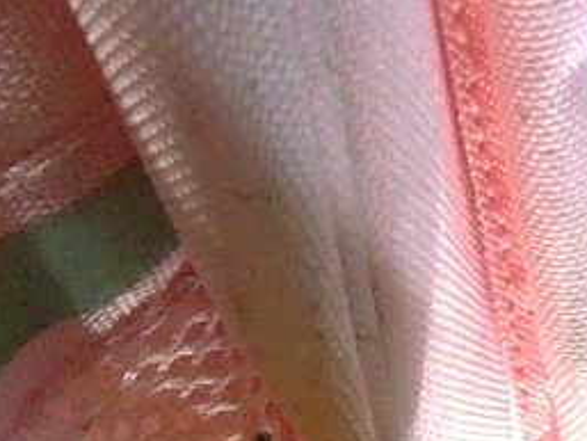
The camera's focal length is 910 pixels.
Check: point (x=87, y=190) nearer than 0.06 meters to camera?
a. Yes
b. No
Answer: b
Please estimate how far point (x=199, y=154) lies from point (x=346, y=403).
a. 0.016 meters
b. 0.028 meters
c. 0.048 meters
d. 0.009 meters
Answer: b
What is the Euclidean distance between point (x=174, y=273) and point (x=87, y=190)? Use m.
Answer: 0.012 meters
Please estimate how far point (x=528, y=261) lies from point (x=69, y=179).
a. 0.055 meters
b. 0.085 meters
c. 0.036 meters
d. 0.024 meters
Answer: a
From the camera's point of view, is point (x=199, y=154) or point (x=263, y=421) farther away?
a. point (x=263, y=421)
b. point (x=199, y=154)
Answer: a
